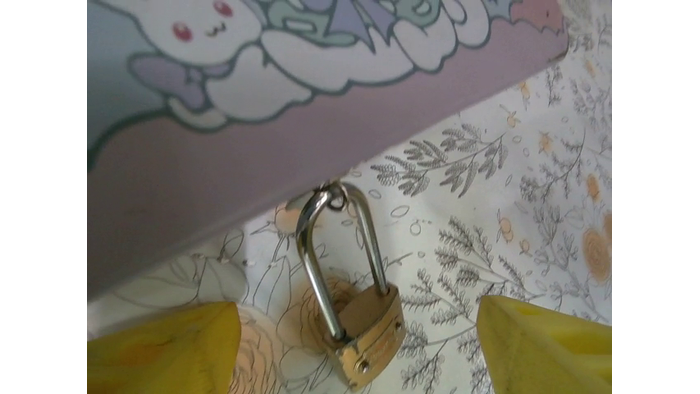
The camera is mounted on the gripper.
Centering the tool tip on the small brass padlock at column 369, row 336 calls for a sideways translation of 4 millimeters right.
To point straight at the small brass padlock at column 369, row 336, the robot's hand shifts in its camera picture down.
